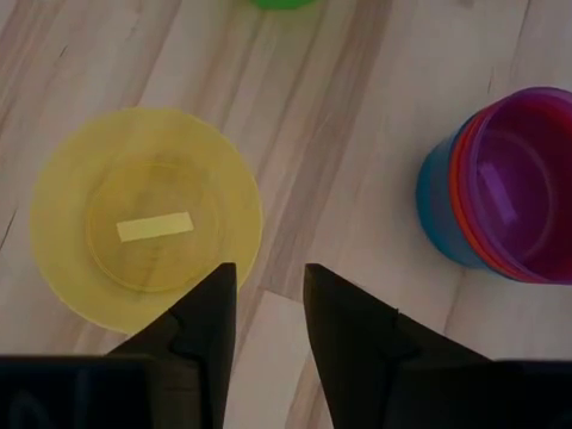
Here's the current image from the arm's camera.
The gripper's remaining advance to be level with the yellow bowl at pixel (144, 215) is 0.125 m.
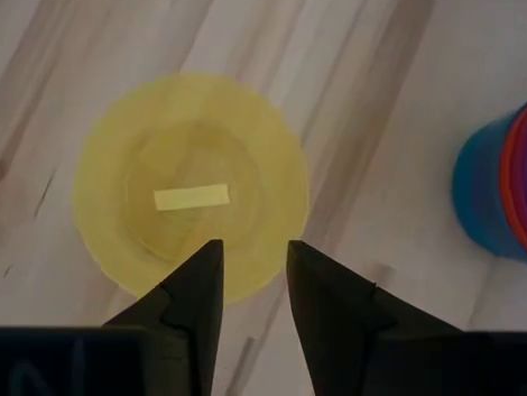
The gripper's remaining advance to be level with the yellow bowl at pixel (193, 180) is 0.114 m.
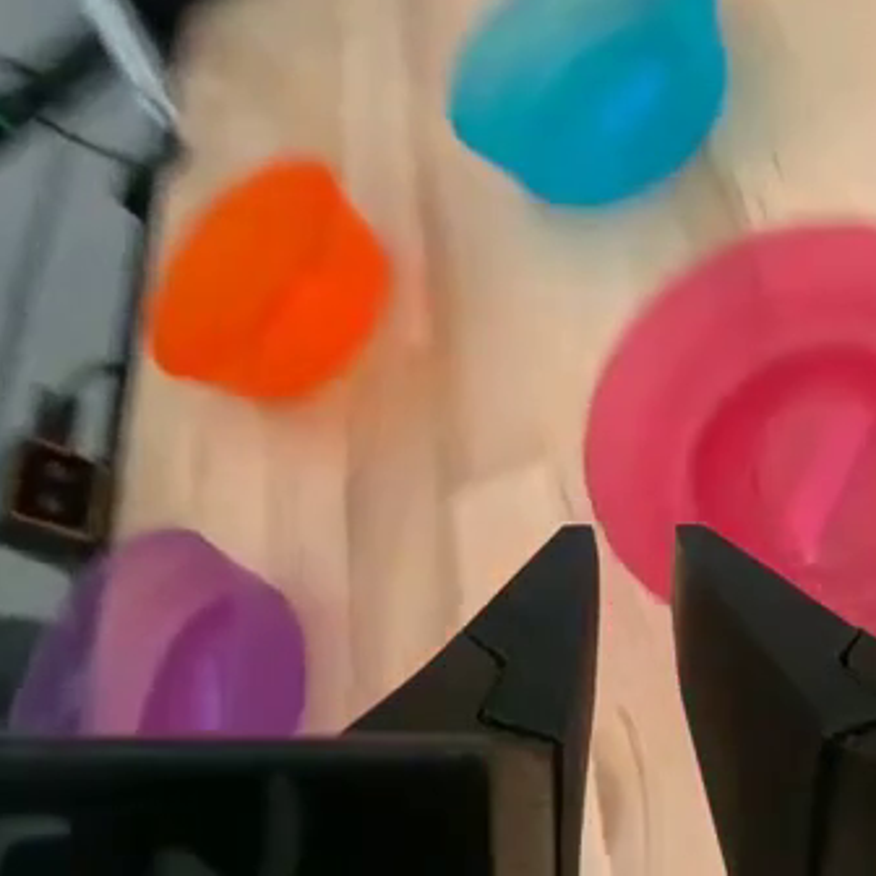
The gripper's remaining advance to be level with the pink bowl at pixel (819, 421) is 0.146 m.
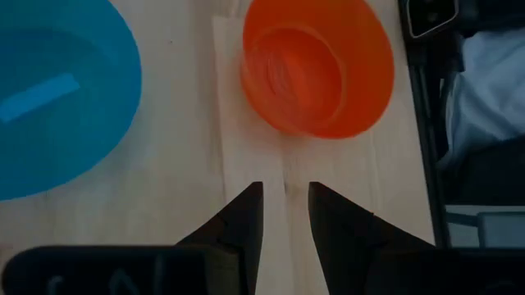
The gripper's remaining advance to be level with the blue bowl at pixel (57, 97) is 0.062 m.
